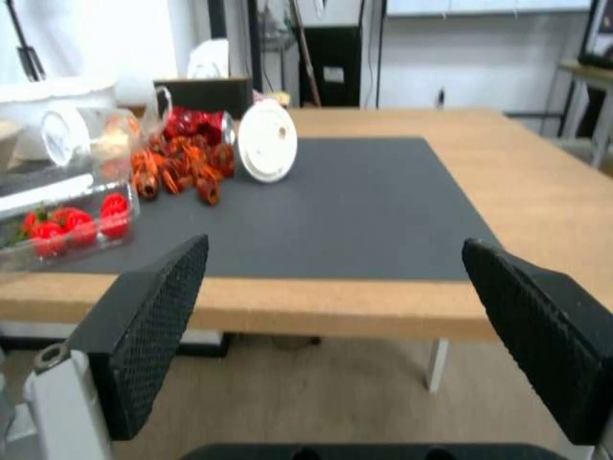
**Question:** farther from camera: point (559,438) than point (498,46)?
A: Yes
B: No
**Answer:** B

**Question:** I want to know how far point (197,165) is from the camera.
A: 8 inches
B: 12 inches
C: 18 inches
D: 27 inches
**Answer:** C

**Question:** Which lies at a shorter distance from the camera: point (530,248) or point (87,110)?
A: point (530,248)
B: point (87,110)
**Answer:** A

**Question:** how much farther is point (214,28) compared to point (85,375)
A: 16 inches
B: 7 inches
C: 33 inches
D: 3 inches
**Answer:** C

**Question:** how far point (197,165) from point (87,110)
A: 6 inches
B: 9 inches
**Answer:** B

